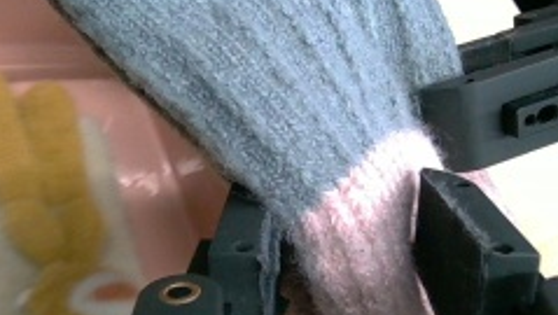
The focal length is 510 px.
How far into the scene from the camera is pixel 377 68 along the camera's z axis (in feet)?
0.404

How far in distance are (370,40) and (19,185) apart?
0.486ft

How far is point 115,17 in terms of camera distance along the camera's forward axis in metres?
0.075

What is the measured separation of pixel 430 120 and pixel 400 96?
0.011 m

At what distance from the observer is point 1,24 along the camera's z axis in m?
0.244

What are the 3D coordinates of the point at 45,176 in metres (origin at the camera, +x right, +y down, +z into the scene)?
(-0.094, 0.008, 0.209)

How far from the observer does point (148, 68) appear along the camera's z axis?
75 millimetres

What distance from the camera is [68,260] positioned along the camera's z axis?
0.634 ft

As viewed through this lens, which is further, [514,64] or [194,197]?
[194,197]

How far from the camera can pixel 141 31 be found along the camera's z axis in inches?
2.98

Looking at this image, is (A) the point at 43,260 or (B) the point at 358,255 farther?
(A) the point at 43,260

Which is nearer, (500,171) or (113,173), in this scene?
(113,173)

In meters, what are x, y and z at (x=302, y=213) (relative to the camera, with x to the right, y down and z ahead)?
(0.004, 0.009, 0.077)

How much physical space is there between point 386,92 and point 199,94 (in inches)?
2.39

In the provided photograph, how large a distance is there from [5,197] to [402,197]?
0.158 metres

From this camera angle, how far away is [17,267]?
0.591 ft

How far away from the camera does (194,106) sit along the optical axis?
76 millimetres

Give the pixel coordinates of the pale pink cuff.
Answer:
[370,243]
